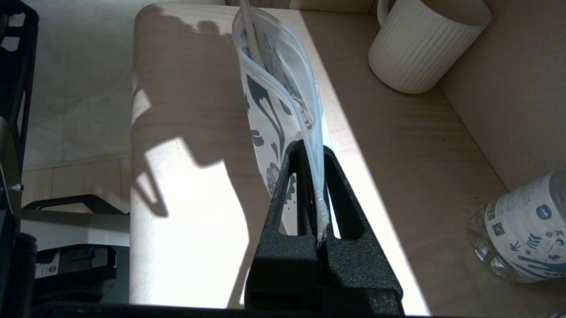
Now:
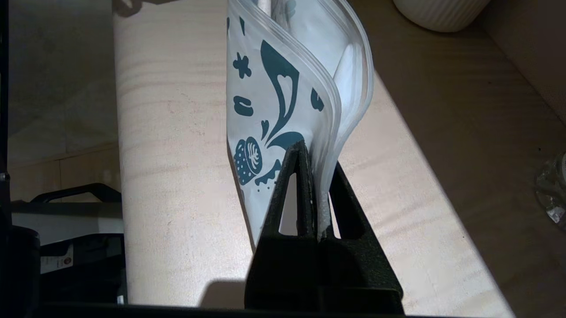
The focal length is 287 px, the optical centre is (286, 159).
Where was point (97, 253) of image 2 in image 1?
[82, 263]
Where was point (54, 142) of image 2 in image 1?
[50, 150]
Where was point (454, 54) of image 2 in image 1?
[416, 112]
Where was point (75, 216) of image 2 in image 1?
[66, 225]
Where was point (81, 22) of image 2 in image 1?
[90, 38]
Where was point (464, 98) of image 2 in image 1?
[420, 151]
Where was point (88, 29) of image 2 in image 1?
[96, 45]
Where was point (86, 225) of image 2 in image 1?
[76, 235]
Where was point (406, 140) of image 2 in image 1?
[367, 183]
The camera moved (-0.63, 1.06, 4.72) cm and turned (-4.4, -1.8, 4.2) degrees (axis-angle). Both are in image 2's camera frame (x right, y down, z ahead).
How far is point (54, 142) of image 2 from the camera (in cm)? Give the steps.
Match in image 1: (50, 150)
Lens distortion: small
Without the rotation = (50, 150) rotated by (4.4, 1.8, -4.2) degrees = (63, 145)
Disparity in x = 63 − 54 = 9 px, too small to triangulate
Estimated depth ≈ 96.6 cm
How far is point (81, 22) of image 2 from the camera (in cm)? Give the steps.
Match in image 1: (90, 38)
Lens distortion: small
Without the rotation = (90, 38) rotated by (4.4, 1.8, -4.2) degrees = (87, 29)
Disparity in y = 29 − 22 = 7 px, too small to triangulate
Estimated depth ≈ 123.8 cm
